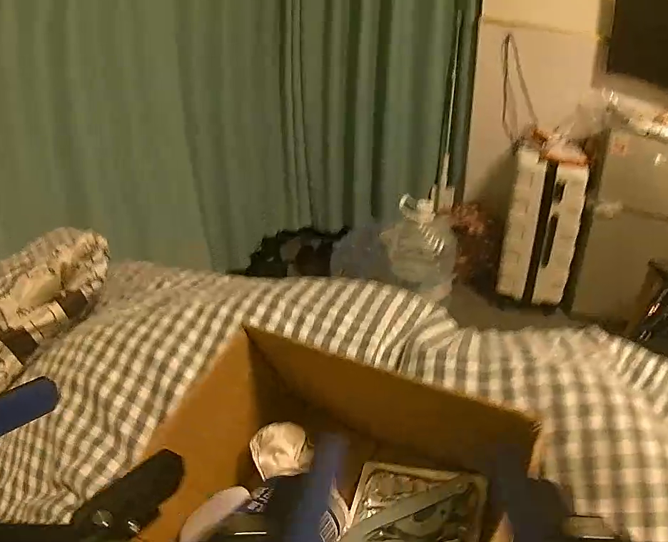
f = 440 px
range pixel (609,181) to pixel (267,135) (metres):
1.55
dist pixel (90,268) to pixel (629,256) (metres):
1.73
pixel (253,355) z-depth (metres):
0.33
depth of pixel (629,256) (metres):
1.44
camera-to-pixel (267,135) distance (metres):
2.10
range pixel (77,185) to pixel (664,250) (metres):
2.05
